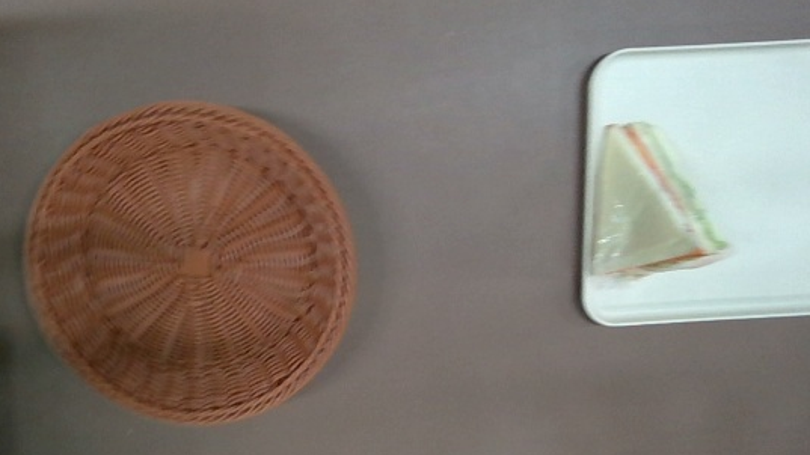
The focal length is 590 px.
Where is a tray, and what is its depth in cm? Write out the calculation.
Pixel: (730, 103)
Edges: (695, 45), (695, 320)
Span in the image = 320 - 45 = 275 px
Physical span: about 26.7 cm
Depth = focal length * physical span / span in the image = 590 * 26.7 / 275 = 57.3 cm
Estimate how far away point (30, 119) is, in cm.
54.6
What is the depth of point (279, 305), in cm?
56.9
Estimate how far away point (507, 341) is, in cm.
59.4
